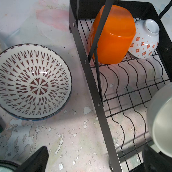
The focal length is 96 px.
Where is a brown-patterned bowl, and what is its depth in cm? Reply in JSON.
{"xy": [30, 82], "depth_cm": 19.0}
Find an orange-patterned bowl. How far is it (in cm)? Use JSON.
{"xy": [144, 44], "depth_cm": 27.5}
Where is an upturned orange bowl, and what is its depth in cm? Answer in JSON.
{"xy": [113, 37], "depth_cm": 20.4}
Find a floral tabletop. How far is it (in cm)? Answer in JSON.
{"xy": [49, 134], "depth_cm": 21.8}
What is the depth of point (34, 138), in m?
0.209
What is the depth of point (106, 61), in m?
0.263
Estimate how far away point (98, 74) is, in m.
0.185
